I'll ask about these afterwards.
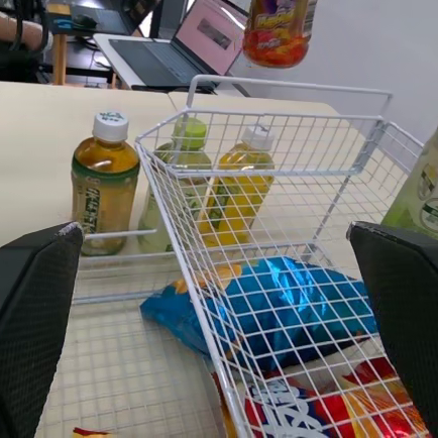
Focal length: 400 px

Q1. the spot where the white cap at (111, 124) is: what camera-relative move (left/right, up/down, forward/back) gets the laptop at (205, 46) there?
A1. 0.112 m to the left, 0.381 m down and 0.839 m back

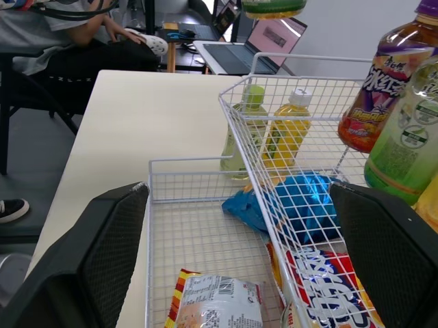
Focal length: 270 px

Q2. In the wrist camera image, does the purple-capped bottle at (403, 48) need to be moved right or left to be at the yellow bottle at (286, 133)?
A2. left

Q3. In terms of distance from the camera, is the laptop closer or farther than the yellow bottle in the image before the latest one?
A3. farther

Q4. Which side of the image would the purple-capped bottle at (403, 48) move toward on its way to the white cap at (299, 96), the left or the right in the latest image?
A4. left

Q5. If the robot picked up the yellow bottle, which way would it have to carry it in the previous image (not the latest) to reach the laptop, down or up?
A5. up

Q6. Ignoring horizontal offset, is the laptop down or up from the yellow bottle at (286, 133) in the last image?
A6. up

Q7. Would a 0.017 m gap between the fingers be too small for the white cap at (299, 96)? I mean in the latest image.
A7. yes

